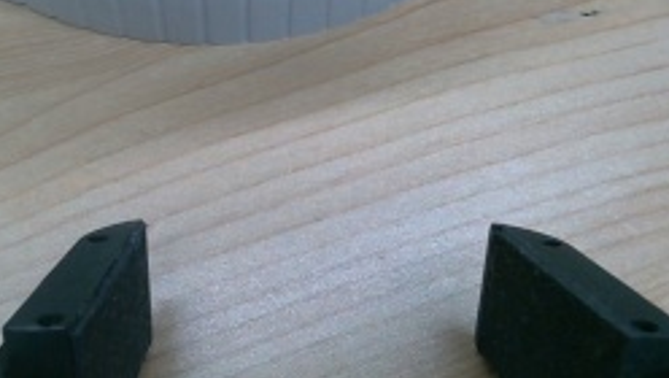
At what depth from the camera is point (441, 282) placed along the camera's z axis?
0.379 feet

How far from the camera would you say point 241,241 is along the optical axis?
4.54 inches

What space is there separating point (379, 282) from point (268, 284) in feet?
0.070

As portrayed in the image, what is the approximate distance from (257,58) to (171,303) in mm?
66

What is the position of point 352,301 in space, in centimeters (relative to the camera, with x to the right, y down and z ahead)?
(0.3, 2.1, 11.1)

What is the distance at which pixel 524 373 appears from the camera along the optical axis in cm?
8.4

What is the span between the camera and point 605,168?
13.6cm

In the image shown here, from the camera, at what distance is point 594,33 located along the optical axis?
0.525 ft

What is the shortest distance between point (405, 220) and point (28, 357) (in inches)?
3.15

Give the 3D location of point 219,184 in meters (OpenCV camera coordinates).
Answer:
(-0.024, -0.001, 0.122)

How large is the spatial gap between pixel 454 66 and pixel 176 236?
0.079m

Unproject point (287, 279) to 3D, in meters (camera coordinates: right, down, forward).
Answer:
(-0.009, 0.017, 0.112)

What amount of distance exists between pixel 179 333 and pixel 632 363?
71mm

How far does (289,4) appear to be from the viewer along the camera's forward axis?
0.142m

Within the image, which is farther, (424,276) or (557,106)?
(557,106)

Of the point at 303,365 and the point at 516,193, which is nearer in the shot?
the point at 303,365

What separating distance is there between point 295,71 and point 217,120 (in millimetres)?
24

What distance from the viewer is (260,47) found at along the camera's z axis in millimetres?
146

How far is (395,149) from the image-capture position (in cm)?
13.2

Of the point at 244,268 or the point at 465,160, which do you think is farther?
the point at 465,160

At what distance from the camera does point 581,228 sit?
126 millimetres

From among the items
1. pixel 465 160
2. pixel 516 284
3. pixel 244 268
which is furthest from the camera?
pixel 465 160

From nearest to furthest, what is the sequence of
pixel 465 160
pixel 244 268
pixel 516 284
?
pixel 516 284 < pixel 244 268 < pixel 465 160
